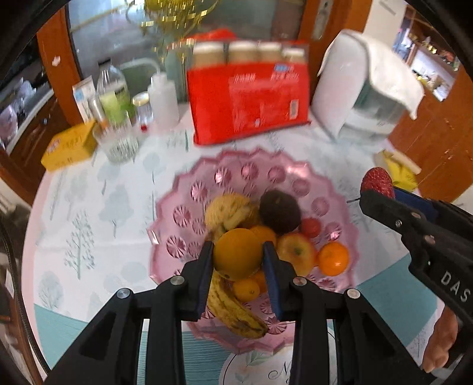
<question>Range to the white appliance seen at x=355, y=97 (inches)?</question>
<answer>10.9</answer>
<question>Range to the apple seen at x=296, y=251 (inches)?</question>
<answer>8.1</answer>
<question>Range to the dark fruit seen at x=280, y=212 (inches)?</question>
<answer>8.5</answer>
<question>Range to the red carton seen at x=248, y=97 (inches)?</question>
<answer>11.7</answer>
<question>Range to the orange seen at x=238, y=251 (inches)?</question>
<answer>4.1</answer>
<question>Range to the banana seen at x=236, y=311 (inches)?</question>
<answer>6.2</answer>
